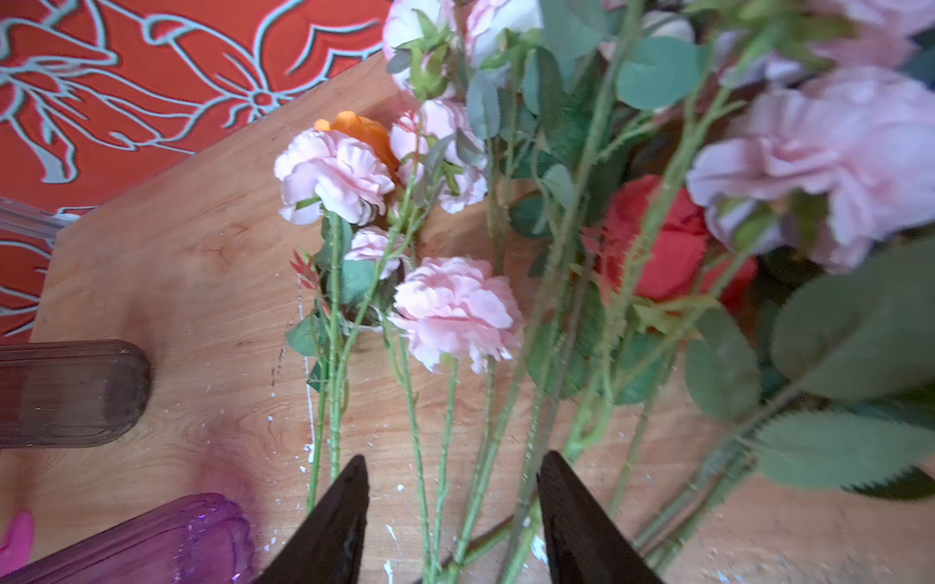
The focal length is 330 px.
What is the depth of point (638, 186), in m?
0.167
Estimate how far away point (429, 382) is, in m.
0.239
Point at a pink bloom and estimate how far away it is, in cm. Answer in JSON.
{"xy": [456, 315], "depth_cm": 17.5}
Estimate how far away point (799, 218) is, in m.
0.140
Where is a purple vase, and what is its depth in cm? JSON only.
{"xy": [186, 542], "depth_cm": 23.1}
